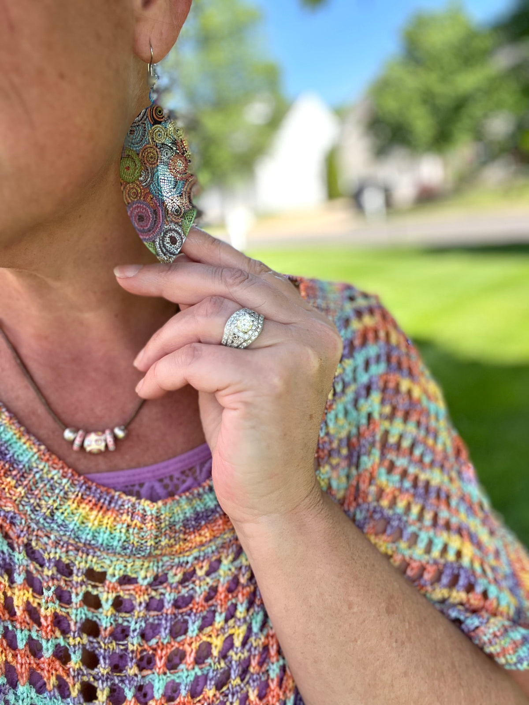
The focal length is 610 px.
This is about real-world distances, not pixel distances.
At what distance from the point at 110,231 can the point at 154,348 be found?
285 mm

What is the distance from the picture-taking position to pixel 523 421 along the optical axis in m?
4.63

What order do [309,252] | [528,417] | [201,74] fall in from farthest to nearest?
[201,74]
[309,252]
[528,417]

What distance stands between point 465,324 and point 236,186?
26.8 m

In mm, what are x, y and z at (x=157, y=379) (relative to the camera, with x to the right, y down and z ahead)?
(-202, 51, 1160)

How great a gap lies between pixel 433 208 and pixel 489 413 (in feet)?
83.8

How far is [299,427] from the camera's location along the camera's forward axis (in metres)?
1.11

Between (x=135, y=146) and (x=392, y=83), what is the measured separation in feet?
121

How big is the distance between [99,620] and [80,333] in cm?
60

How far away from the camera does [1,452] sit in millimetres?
1160

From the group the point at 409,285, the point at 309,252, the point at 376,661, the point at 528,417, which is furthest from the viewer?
the point at 309,252

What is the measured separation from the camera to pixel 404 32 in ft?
113

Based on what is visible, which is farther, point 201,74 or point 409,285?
point 201,74

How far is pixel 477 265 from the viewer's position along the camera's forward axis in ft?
37.2

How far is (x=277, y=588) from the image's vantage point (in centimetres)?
113

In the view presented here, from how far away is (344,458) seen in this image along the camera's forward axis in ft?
4.54

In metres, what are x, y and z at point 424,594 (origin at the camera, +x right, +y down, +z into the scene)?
(0.35, 0.53, 1.33)

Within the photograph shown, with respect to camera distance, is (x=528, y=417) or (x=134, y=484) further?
(x=528, y=417)

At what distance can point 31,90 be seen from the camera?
88 centimetres

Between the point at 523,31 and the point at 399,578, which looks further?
the point at 523,31

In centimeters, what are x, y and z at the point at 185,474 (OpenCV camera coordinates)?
(-16, 25, 127)

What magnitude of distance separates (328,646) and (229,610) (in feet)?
0.66

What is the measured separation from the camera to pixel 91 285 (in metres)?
1.33
